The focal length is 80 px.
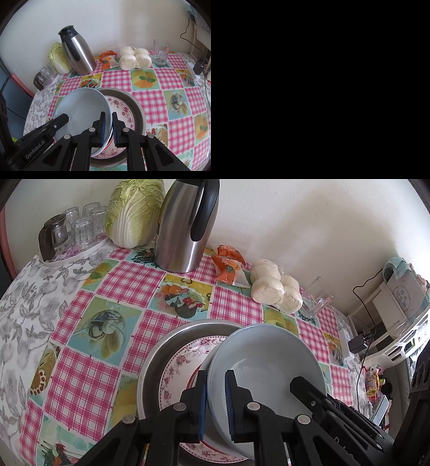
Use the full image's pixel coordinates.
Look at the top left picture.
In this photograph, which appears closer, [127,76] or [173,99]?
[173,99]

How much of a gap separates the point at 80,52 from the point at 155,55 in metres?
0.353

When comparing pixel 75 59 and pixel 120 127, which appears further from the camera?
pixel 75 59

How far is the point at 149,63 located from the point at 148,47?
0.801 ft

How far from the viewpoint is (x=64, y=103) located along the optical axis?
0.143m

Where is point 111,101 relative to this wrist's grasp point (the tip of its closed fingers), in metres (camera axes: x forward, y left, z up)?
(0.111, -0.013, 0.012)

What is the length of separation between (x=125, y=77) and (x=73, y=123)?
0.274m

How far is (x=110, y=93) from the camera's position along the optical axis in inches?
9.72

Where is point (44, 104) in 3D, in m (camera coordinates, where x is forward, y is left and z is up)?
(0.390, 0.385, -0.072)

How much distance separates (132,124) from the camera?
0.177m

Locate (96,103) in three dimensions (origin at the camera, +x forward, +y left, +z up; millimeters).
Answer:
(139, 19, -19)

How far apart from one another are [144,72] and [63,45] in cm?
39.0

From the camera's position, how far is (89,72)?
0.420 metres

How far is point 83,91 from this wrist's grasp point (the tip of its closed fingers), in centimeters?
5.9

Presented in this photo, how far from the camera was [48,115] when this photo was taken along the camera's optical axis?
0.335 metres

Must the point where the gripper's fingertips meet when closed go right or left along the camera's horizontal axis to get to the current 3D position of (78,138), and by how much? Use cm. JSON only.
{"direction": "left", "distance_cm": 2.9}

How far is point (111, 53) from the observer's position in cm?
41.2

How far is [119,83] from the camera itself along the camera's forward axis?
32.6cm

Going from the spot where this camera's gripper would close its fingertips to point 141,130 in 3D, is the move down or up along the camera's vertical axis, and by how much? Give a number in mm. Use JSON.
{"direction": "down", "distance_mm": 51}

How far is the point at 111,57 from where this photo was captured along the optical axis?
1.244 feet

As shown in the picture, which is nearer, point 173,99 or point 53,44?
point 173,99

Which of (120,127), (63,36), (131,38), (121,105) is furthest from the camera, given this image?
(131,38)

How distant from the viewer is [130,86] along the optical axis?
307 millimetres

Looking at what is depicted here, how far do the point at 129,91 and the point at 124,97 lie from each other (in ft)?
0.271

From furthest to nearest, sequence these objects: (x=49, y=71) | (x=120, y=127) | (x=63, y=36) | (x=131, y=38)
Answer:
(x=49, y=71) → (x=131, y=38) → (x=63, y=36) → (x=120, y=127)

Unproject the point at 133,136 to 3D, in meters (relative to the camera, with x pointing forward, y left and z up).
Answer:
(0.065, -0.025, -0.041)

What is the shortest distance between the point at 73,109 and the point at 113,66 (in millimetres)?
289
